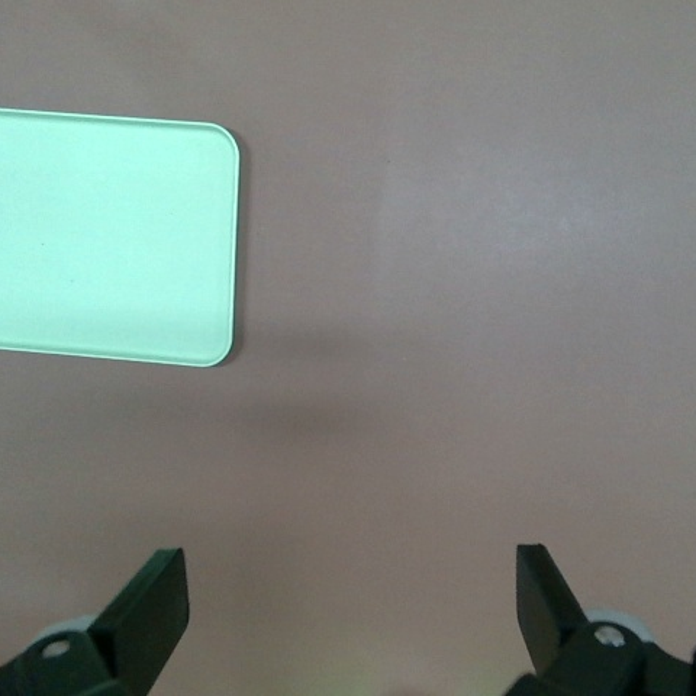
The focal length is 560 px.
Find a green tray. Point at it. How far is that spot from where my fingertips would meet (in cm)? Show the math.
Where the fingertips would meet: at (352, 554), depth ≈ 16.4 cm
Green tray: at (77, 232), depth ≈ 62.8 cm
Forward = object depth - fingertip depth = 62.8 - 16.4 = 46.4 cm
Right of the fingertips ≈ -34.1 cm
Down from the fingertips ≈ -19.2 cm
Total distance = √(forward² + right² + down²) = √(46.4² + (-34.1)² + (-19.2)²) = 60.7 cm
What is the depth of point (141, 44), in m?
0.59
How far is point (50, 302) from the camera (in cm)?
64.3
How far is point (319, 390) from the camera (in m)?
0.65
